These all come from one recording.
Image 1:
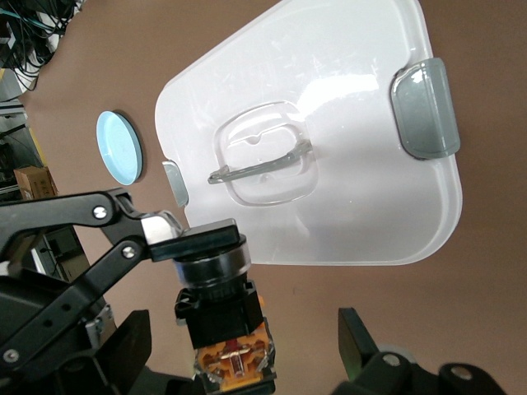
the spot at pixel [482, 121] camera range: 32 centimeters.
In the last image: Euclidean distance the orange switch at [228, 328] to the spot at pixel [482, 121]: 32 centimeters.
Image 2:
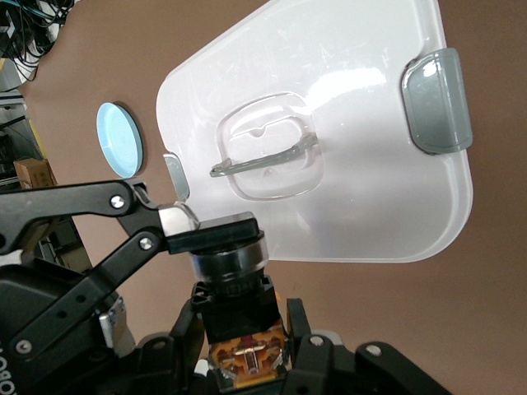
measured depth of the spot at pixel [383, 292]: 46 centimeters.
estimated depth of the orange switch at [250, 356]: 13 centimeters.
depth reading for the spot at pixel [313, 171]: 29 centimeters.
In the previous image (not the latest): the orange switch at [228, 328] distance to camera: 17 centimeters.
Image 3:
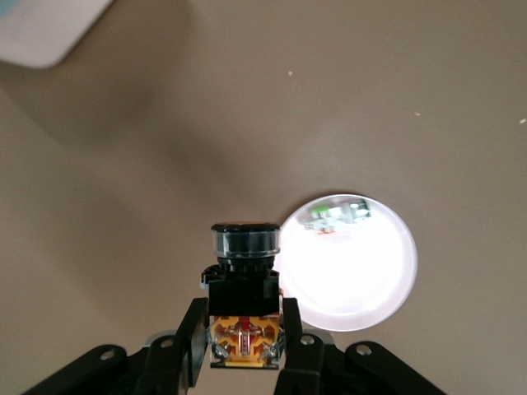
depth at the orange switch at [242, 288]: 15 centimeters.
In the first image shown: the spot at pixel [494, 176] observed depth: 33 centimeters.
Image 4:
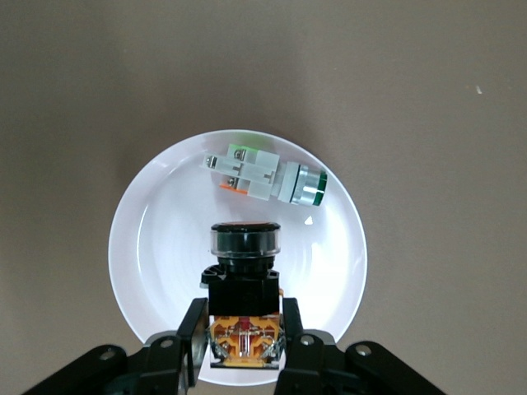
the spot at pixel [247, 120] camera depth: 24 centimeters.
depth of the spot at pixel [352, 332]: 24 centimeters.
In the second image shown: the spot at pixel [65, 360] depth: 13 centimeters.
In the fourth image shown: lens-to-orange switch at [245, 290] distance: 15 centimeters.
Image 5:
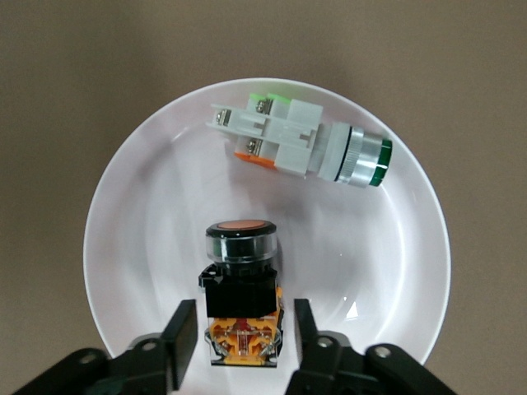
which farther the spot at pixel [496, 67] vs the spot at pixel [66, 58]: The spot at pixel [66, 58].
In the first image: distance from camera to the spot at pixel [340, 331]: 14 centimeters.
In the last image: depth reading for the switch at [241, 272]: 15 centimeters.
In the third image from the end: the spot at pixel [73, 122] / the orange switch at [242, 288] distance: 39 centimeters.
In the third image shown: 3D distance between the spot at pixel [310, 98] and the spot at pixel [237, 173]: 13 centimeters.
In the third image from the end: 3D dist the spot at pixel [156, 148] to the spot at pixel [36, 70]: 19 centimeters.
